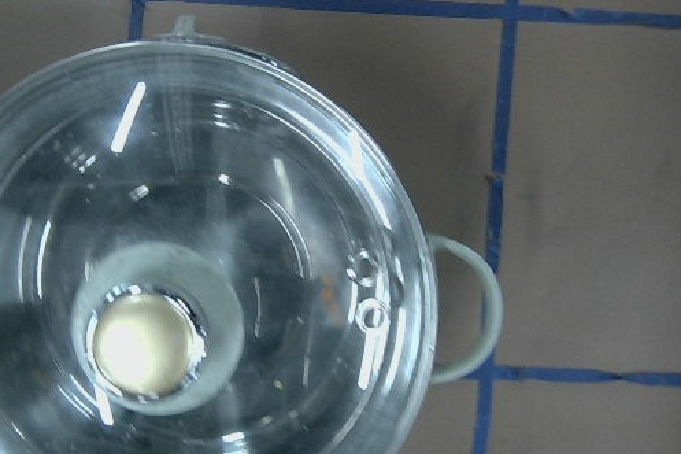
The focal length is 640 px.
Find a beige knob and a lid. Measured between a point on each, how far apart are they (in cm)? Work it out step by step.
Beige knob: pixel (145, 336), depth ≈ 23.3 cm
Lid: pixel (170, 276), depth ≈ 25.3 cm
Offset in the image plane ≈ 2.2 cm
Depth offset = 25.3 - 23.3 = 2.0 cm
Straight-line distance = √(offset in the image plane² + depth offset²) = √(2.2² + 2.0²) = 3.0 cm
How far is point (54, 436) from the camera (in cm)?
32.2
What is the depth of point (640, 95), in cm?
41.9
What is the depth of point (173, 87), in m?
0.301
